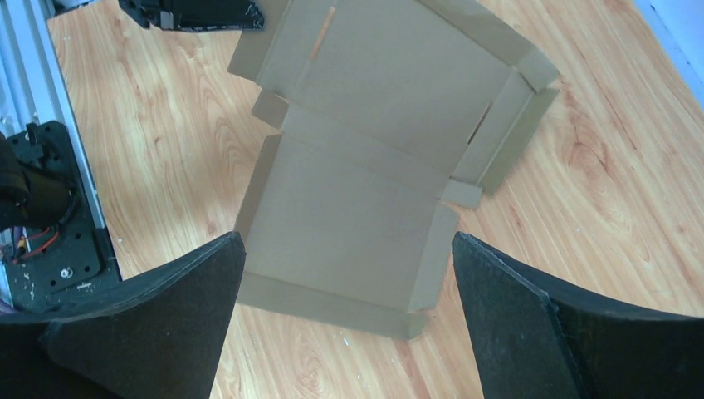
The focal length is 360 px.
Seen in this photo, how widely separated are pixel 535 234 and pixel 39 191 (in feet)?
1.753

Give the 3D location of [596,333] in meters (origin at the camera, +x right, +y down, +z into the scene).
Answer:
(0.044, 0.024, 0.062)

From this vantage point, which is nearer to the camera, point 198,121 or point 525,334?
point 525,334

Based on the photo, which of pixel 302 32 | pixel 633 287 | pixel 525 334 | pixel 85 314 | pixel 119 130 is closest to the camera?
pixel 85 314

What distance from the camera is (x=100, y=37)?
0.458 metres

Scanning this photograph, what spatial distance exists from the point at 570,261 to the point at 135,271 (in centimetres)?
49.2

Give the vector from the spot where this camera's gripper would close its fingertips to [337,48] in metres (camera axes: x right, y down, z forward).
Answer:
(-0.004, -0.153, 0.173)

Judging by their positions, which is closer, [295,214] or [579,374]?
[579,374]

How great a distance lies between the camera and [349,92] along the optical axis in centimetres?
34.6

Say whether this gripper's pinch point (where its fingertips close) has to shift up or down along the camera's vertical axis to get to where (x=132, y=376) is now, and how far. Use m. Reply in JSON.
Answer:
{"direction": "down", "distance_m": 0.020}

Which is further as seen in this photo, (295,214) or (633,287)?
(633,287)

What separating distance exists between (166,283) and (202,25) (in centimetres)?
21.9

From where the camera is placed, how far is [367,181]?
1.268 feet

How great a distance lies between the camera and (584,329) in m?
0.065

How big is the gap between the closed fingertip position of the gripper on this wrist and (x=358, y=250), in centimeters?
24.3

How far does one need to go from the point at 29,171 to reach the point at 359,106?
34.7cm

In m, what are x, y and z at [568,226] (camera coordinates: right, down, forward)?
(0.248, 0.033, 0.399)

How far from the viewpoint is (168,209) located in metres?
0.417

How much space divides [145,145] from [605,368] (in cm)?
48.0

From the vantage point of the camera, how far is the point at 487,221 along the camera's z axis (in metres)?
0.403

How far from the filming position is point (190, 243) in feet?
1.344

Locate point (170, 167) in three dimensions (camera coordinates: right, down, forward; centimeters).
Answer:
(-21.3, -3.6, 42.6)

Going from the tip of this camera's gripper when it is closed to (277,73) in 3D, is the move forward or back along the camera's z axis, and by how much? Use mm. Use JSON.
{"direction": "forward", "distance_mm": 166}

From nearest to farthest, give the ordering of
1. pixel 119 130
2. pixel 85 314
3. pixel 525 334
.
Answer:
pixel 85 314, pixel 525 334, pixel 119 130

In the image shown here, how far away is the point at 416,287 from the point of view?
0.394 m

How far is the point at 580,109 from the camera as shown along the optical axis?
42.2 centimetres

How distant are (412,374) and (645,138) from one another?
1.255 feet
